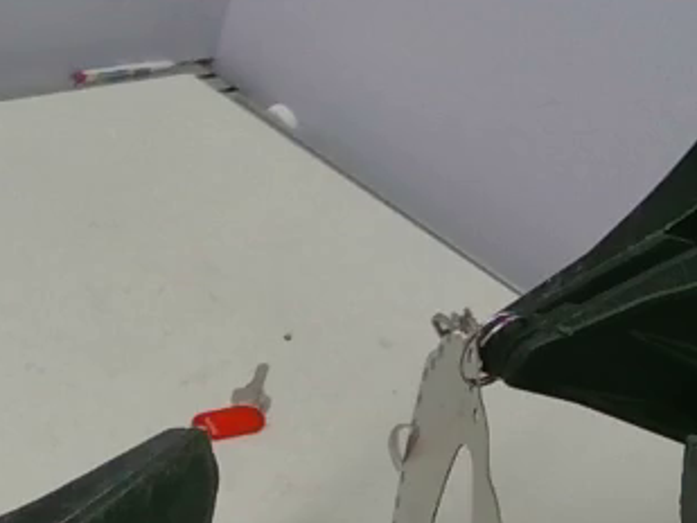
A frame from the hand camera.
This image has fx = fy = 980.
farther item, the key located at 231,424 vs the point at 337,89: the point at 337,89
measured depth of the point at 407,3: 96.3 centimetres
foreground pick, the point at 267,37 vs the point at 156,149: the point at 156,149
3D dist the key located at 231,424 to the point at 375,332: 17.3 centimetres
camera range to the point at 131,82: 99.8 centimetres
distance camera to the point at 375,332: 75.9 centimetres
